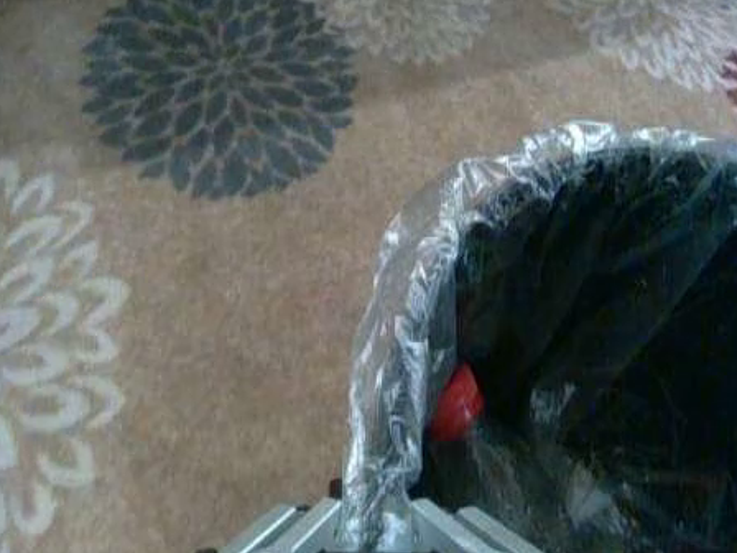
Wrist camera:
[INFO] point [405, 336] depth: 16.7 centimetres
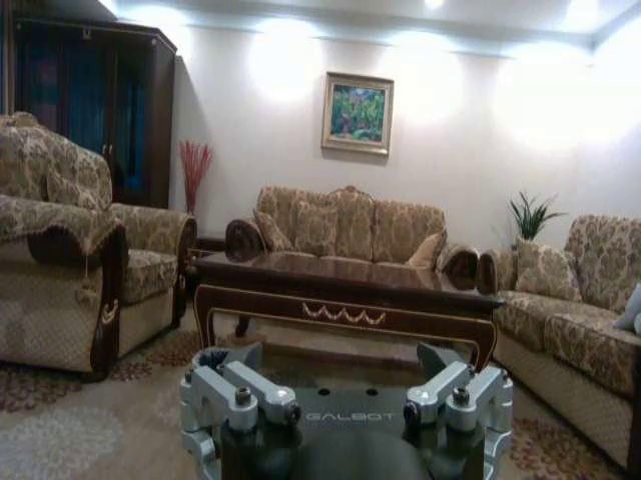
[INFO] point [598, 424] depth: 149.5 centimetres
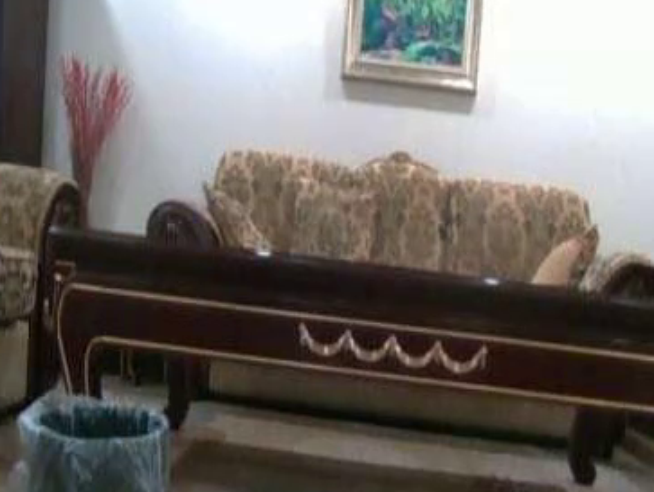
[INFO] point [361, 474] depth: 184.9 centimetres
